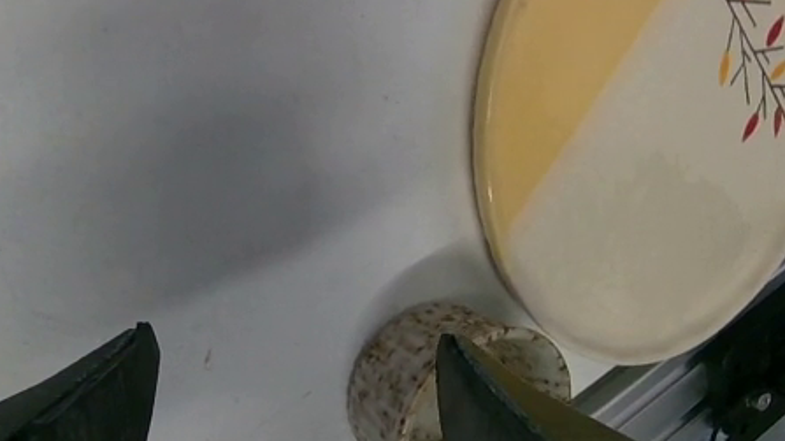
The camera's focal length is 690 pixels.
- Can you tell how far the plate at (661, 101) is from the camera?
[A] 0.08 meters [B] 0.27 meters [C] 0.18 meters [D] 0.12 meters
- [B] 0.27 meters
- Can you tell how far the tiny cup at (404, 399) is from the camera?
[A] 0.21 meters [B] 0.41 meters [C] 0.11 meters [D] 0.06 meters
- [A] 0.21 meters
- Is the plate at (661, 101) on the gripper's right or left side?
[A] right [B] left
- [A] right
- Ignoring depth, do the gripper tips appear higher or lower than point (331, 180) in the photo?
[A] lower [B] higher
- [A] lower
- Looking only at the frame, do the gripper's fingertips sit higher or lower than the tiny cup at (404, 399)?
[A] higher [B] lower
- [A] higher
